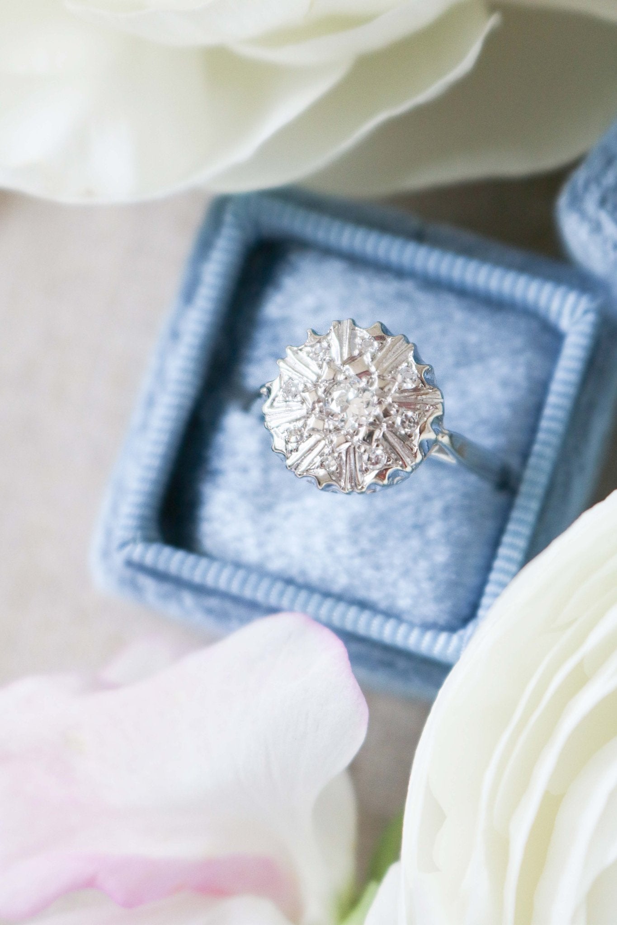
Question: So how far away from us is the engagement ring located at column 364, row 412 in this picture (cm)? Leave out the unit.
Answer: 10.0

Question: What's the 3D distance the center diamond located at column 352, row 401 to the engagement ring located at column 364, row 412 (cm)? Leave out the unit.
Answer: 0.1

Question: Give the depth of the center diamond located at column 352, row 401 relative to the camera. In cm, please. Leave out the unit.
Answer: 10.0

